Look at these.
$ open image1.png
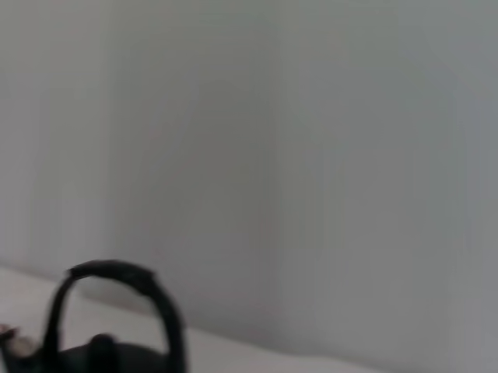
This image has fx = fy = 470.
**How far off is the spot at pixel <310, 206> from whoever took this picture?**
55.5 cm

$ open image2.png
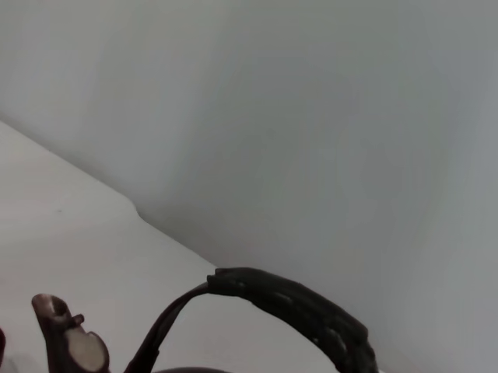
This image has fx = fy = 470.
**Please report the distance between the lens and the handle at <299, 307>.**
15.7 cm

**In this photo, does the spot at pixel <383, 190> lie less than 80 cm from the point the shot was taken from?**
yes

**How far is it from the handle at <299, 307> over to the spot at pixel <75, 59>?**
60.2 cm

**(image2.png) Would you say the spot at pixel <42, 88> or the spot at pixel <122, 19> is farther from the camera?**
the spot at pixel <42, 88>

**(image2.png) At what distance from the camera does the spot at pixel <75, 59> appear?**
65.4 cm

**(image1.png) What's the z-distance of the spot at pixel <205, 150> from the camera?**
62.2 cm

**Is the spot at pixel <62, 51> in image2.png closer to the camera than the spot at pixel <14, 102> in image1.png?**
yes

